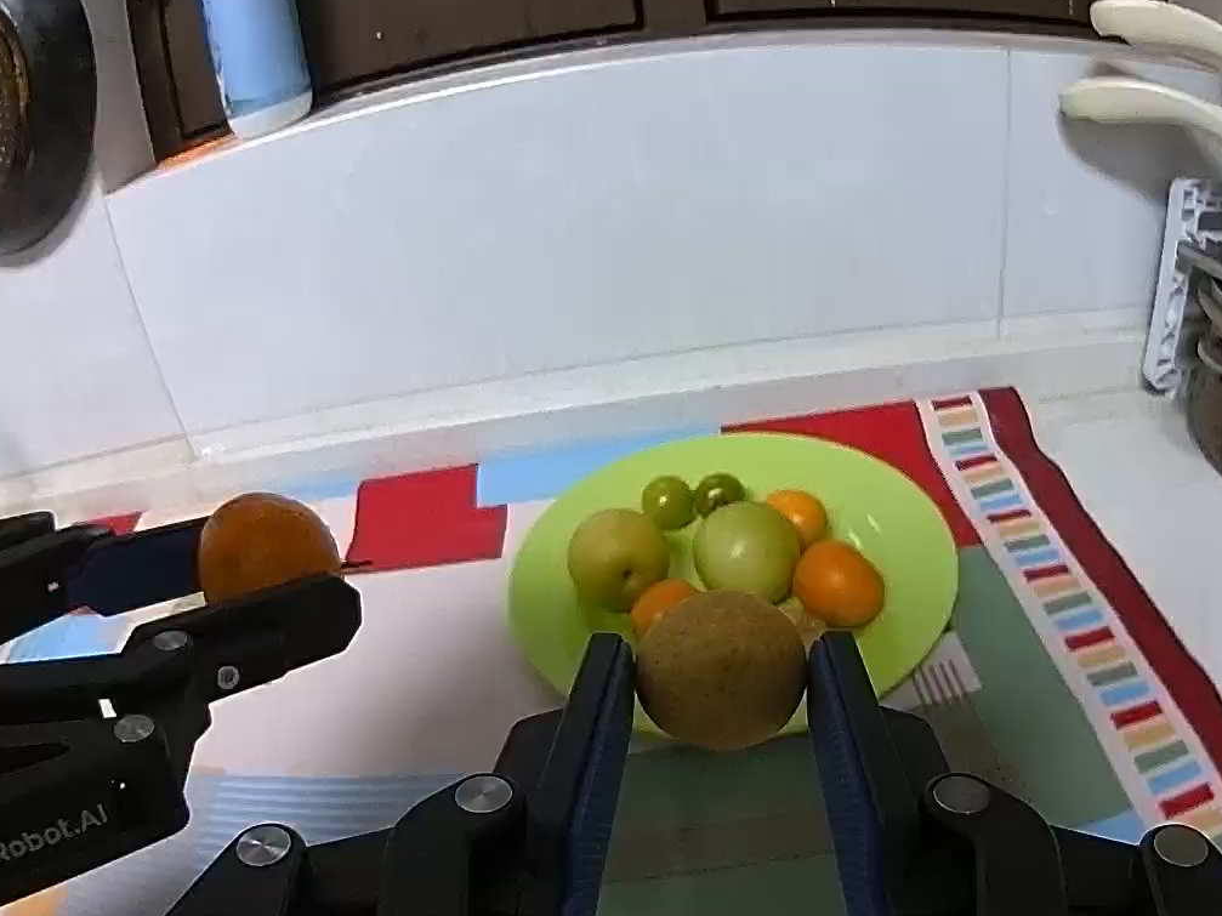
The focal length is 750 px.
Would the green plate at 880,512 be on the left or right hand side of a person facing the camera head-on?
left
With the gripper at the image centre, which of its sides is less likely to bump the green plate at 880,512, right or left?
left
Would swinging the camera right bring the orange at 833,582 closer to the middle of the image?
yes
